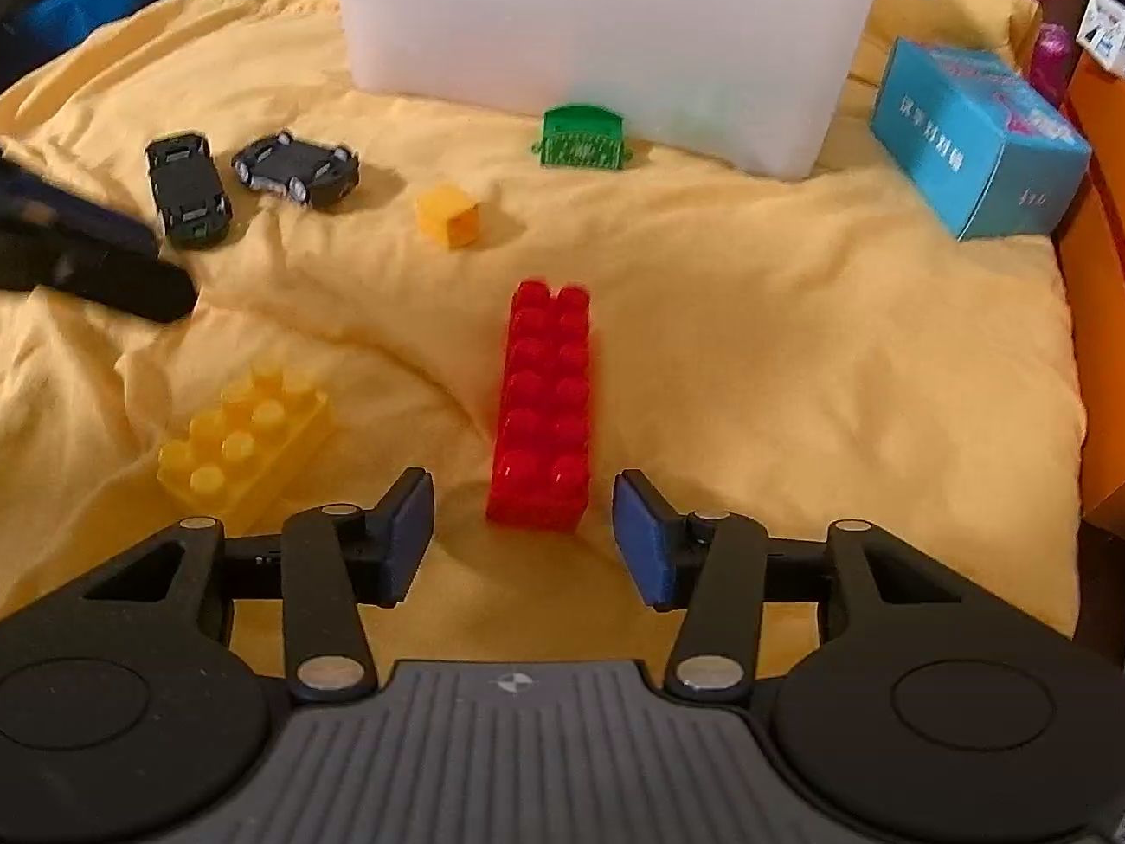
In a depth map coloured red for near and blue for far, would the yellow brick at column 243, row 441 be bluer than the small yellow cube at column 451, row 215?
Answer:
no
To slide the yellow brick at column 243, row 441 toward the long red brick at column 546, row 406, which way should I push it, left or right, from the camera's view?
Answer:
right
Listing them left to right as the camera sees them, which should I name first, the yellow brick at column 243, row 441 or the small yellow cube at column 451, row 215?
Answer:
the yellow brick
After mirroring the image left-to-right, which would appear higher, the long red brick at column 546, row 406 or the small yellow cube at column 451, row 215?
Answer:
the small yellow cube
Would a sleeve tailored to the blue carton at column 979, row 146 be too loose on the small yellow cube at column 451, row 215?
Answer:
yes
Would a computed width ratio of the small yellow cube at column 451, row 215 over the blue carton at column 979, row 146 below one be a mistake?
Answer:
no
